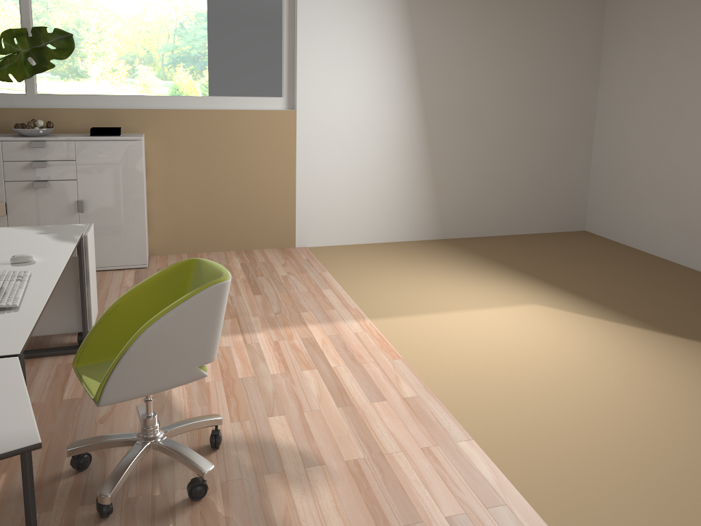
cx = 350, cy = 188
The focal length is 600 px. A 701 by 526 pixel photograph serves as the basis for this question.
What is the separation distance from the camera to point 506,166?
6303 mm

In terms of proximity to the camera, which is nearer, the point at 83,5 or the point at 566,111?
the point at 83,5

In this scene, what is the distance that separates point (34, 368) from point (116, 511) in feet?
4.54

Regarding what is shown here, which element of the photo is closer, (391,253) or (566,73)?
(391,253)

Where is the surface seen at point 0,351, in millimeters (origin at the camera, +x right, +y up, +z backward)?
(-1111, -516, -1912)

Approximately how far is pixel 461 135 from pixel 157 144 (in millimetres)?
2926

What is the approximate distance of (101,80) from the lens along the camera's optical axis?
16.8ft

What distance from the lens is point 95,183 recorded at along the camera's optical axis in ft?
15.7

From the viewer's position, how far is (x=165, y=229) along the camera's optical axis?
538cm

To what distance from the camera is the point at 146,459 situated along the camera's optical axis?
2.50 meters

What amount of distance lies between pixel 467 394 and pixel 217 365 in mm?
1362

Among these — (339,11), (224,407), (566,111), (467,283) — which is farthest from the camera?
(566,111)

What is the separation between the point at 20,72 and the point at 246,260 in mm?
2323

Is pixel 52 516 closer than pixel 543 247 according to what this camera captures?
Yes

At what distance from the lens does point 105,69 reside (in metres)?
5.11

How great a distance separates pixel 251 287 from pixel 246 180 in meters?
1.24

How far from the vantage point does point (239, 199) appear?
5.53m

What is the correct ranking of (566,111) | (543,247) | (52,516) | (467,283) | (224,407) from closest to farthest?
(52,516) < (224,407) < (467,283) < (543,247) < (566,111)

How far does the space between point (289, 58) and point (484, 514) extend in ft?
13.9

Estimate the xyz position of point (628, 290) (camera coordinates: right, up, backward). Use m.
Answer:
(2.20, -0.80, -4.77)

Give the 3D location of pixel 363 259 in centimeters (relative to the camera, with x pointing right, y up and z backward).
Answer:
(11, -64, -545)

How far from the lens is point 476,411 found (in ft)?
9.59

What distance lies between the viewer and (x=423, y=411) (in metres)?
2.92
